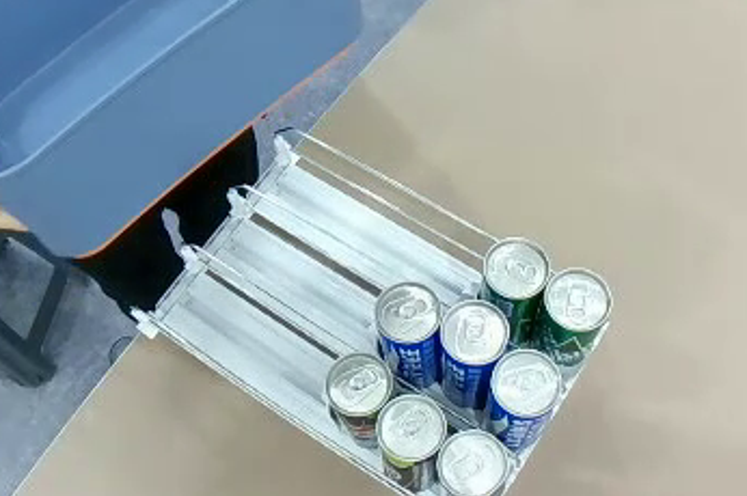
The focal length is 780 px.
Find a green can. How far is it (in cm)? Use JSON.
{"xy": [577, 307], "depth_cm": 57.5}
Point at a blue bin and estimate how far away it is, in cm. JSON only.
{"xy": [150, 31], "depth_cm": 55.9}
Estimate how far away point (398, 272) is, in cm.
74.5
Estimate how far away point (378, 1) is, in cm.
208.4
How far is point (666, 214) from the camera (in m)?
0.76
